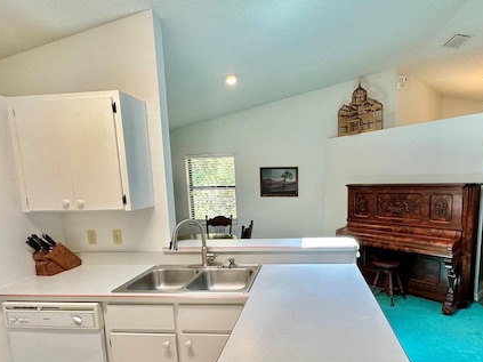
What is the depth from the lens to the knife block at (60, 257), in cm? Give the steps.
Edge pixels: (35, 273), (80, 258)
True size parallel to the image plane ≈ 33.1 cm
Size in the image = √((80 - 35)² + (273 - 258)²) = 47 px
Focal length ≈ 300 px
Depth = focal length × true size / size in the image = 300 × 33.1 / 47 = 211.3 cm
